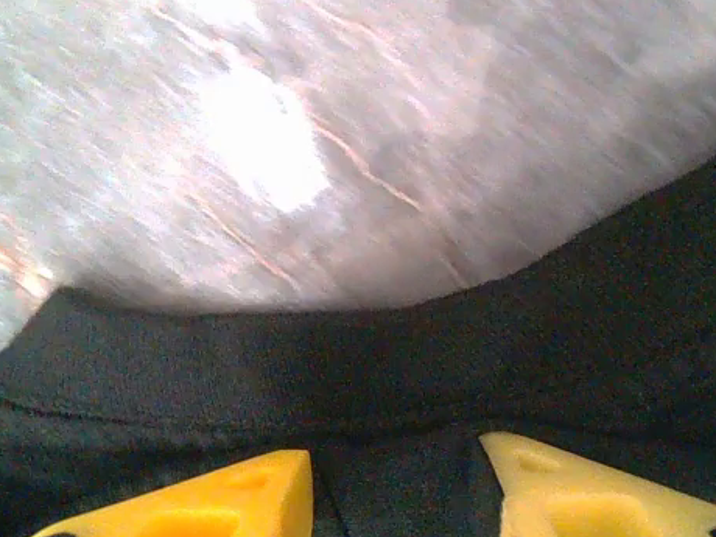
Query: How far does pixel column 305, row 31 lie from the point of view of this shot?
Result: approx. 79 mm
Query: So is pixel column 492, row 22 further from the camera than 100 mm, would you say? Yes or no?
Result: no
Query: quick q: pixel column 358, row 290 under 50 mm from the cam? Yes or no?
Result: no
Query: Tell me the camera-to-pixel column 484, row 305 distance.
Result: approx. 85 mm
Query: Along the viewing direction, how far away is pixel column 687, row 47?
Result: approx. 68 mm
